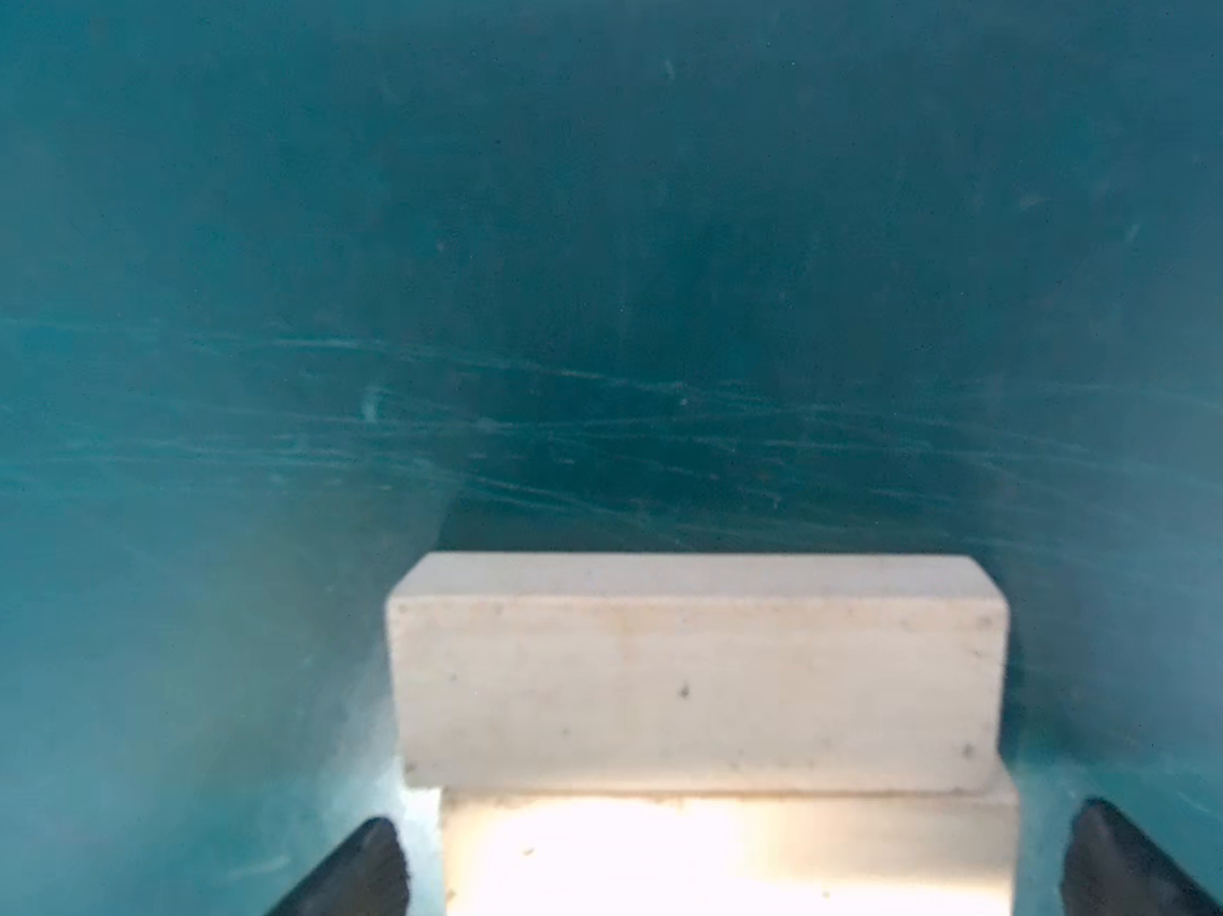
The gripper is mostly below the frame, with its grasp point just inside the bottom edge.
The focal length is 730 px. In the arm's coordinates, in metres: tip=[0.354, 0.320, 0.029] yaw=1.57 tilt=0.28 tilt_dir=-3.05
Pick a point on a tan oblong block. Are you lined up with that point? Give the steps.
Tan oblong block: at (620, 882)
Spot straight below the gripper: (710, 856)
Gap right in the image ≈ -0.012 m
Gap up in the image ≈ -0.003 m
Image right, in the arm's axes = (cos(yaw), sin(yaw)) = (cos(1.57), sin(1.57)) = (0.001, 1.000)
Image up, in the arm's axes = (-sin(yaw), cos(yaw)) = (-1.000, 0.001)
Move = gap right · image right + gap up · image up = -0.012 · (0.001, 1.000) + (-0.003) · (-1.000, 0.001) = (0.003, -0.012) m
New position = tip + move = (0.354, 0.320) + (0.003, -0.012) = (0.357, 0.308) m
Length of the move = √(0.003² + (-0.012)²) = 0.012 m
Lined up (within 0.02 m)? 0.012 < 0.02, so yes
